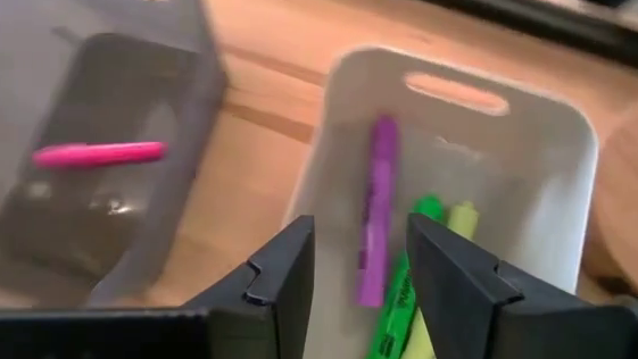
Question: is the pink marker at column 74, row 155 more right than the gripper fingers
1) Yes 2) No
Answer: 2

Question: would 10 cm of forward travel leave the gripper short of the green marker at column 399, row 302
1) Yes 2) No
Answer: 2

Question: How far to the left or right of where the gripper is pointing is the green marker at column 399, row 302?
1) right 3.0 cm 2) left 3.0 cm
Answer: 1

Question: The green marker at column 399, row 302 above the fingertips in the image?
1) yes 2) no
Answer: 2

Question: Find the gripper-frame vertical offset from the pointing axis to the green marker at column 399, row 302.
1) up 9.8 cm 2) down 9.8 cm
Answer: 2

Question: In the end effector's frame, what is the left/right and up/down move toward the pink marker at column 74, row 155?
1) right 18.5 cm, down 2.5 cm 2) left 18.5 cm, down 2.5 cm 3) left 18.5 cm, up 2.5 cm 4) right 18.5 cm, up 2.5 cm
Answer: 2

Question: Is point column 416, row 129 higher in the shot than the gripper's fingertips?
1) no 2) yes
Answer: 2

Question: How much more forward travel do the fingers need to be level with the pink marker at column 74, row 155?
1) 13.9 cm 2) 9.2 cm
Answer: 1

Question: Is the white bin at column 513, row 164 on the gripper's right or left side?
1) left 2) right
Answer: 2

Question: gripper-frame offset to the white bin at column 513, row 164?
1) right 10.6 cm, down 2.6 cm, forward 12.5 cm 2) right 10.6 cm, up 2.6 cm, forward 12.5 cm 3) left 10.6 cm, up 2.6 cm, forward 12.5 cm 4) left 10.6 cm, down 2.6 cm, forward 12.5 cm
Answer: 1

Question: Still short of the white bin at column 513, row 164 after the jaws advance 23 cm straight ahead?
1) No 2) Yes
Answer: 1

